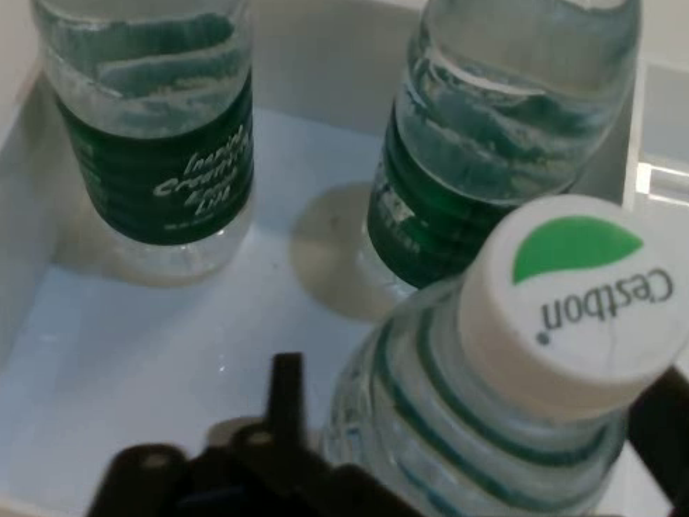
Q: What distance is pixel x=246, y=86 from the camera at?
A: 25.4 cm
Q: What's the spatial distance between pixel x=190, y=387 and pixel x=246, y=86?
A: 11.5 cm
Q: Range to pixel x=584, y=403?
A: 12.9 cm
